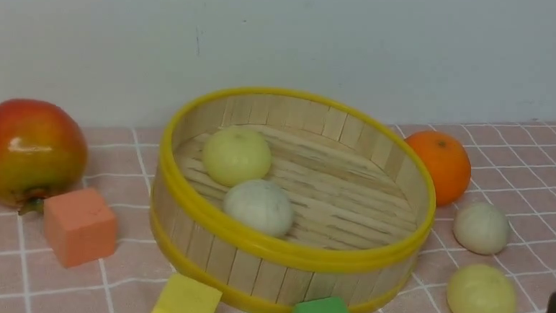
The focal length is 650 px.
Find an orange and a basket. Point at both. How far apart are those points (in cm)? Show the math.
Orange: at (436, 146), depth ≈ 60.7 cm
Basket: at (350, 174), depth ≈ 58.8 cm
Gap across the image ≈ 8.5 cm
Depth gap = 60.7 - 58.8 = 1.9 cm
Straight-line distance = sqrt(gap across the image^2 + depth gap^2) = sqrt(8.5^2 + 1.9^2) = 8.7 cm
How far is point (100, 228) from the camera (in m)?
0.439
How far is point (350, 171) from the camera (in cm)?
59.0
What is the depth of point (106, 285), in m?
0.440
